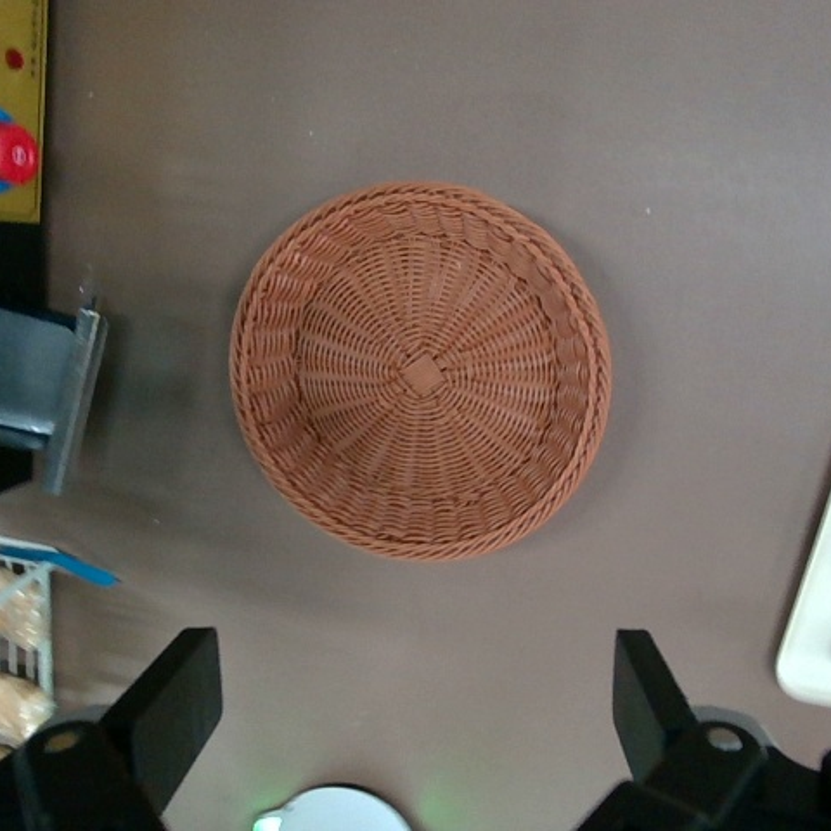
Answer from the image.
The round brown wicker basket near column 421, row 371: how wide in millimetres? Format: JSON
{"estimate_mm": 289}

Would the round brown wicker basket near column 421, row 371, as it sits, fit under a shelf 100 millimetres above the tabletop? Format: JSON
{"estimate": true}

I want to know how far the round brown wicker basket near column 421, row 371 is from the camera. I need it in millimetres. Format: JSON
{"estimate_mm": 547}

